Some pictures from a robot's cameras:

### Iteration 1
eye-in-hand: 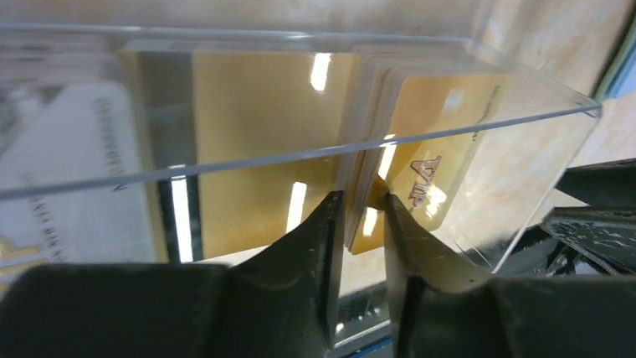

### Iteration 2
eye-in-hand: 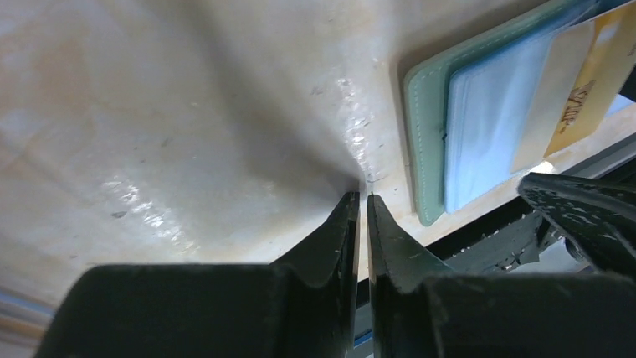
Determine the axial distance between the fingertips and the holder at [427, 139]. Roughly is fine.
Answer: 9 mm.
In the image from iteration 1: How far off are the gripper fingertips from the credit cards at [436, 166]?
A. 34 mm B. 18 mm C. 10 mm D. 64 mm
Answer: A
